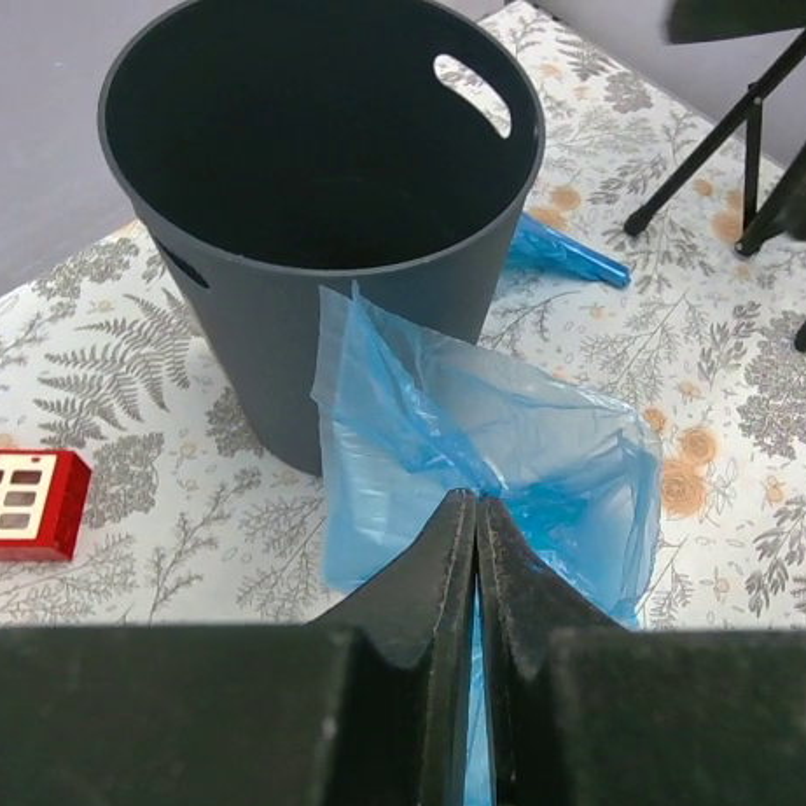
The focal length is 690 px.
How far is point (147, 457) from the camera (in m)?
0.47
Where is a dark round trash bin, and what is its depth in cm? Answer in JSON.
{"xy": [292, 152], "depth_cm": 41.5}
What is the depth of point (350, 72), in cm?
38.1
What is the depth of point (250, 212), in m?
0.43
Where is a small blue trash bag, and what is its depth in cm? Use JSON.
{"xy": [432, 415], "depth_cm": 16.2}
